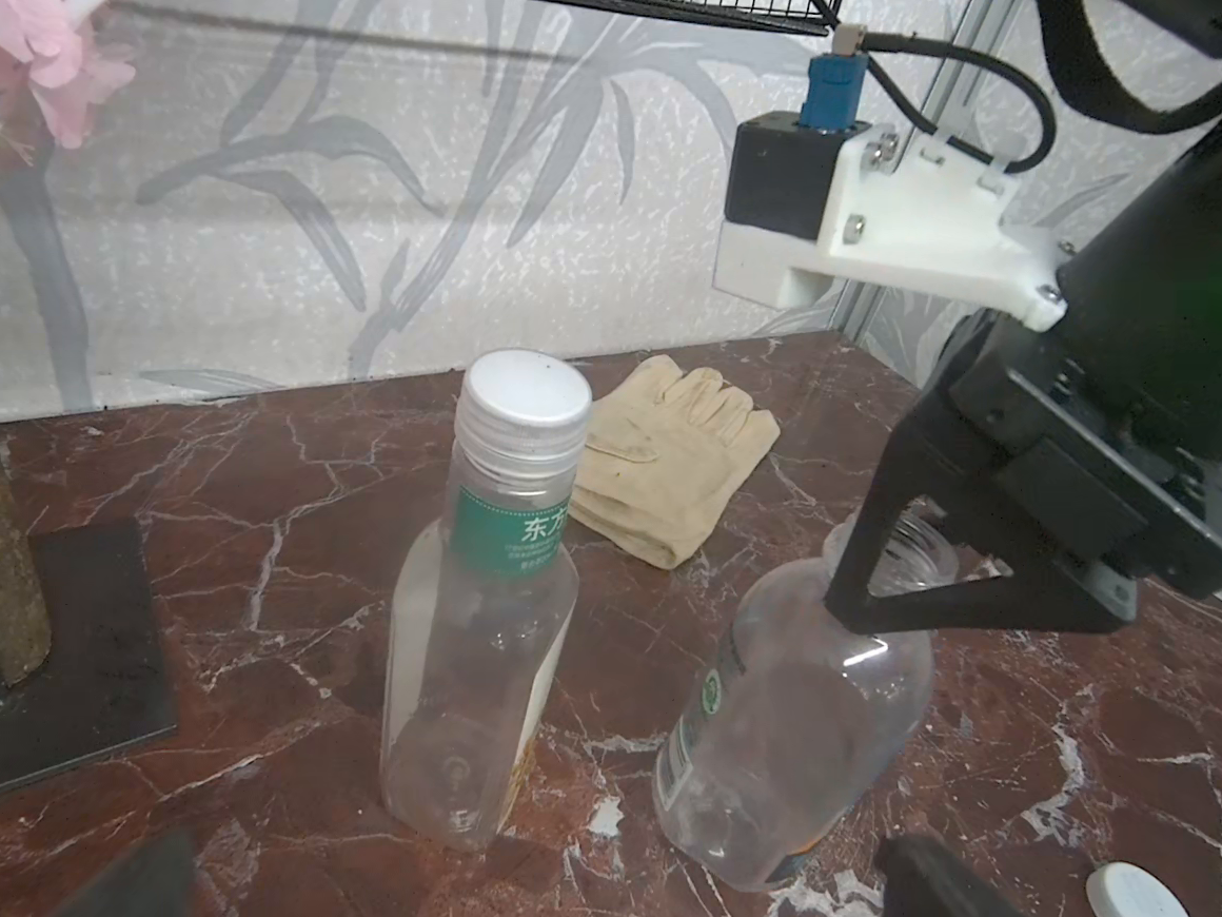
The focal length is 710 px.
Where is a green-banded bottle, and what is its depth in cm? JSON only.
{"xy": [485, 611], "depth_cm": 23.4}
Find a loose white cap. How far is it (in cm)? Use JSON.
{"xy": [1141, 912], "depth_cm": 33.6}
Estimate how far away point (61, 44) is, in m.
0.168
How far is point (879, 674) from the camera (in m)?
0.244
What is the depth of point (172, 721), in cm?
32.8
